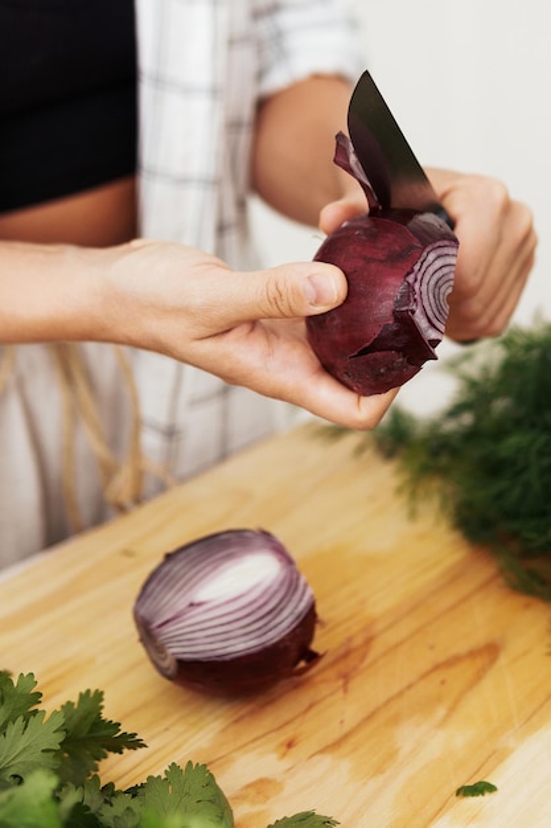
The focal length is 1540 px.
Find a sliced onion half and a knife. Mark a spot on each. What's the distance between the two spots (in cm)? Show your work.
Sliced onion half: at (227, 614), depth ~ 70.9 cm
Knife: at (389, 154), depth ~ 67.9 cm
Offset in the image plane ~ 21.9 cm
Depth offset = 70.9 - 67.9 = 3.0 cm
Total distance = sqrt(offset in the image plane**2 + depth offset**2) = sqrt(21.9**2 + 3.0**2) = 22.1 cm
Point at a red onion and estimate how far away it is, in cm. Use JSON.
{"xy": [383, 292], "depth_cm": 65.8}
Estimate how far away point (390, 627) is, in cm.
77.0
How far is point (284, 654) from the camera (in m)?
0.706
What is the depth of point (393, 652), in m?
0.750
